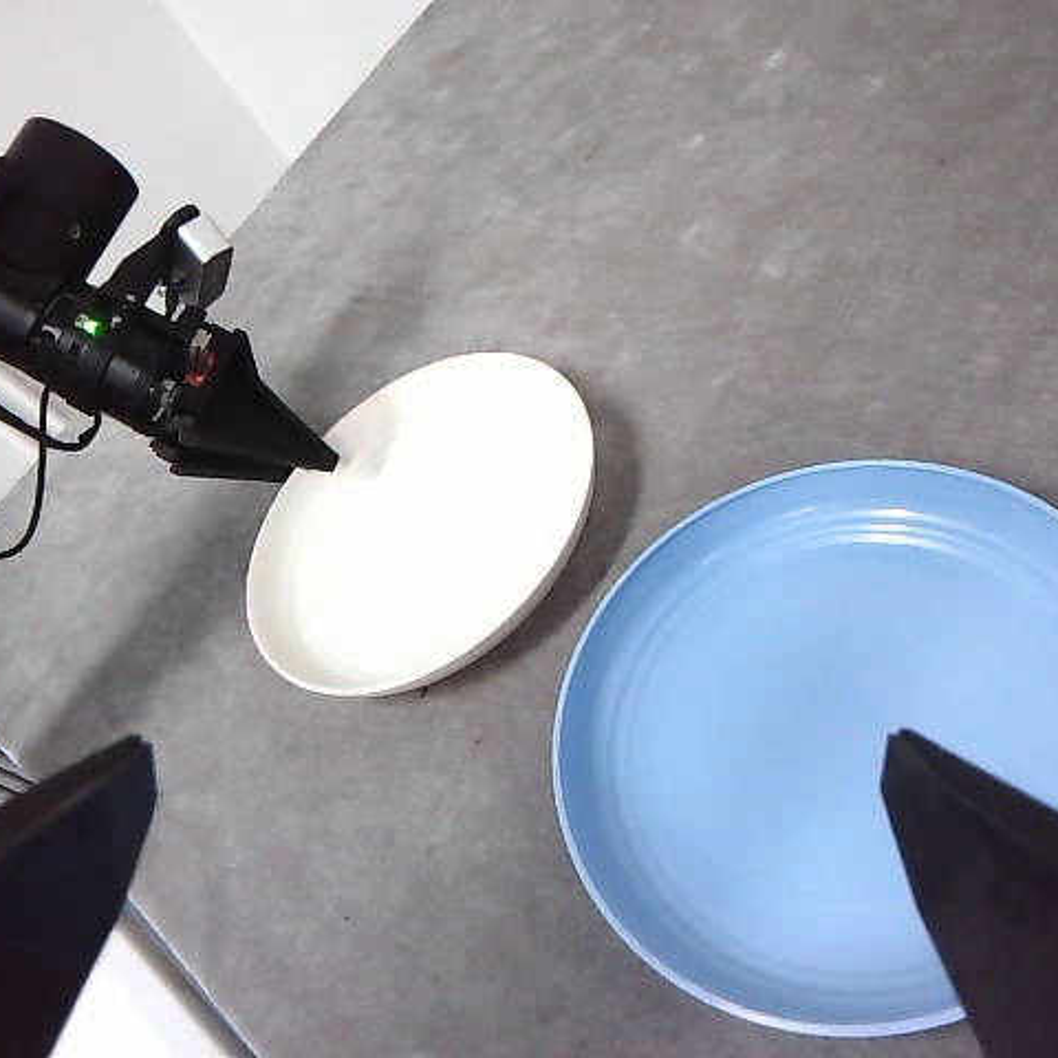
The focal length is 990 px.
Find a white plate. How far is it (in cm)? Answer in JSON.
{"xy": [400, 563], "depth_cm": 49.8}
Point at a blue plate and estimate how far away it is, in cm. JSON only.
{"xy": [845, 605], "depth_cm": 36.3}
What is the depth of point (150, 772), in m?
0.125
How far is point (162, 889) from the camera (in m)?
0.461
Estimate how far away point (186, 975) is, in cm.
43.3
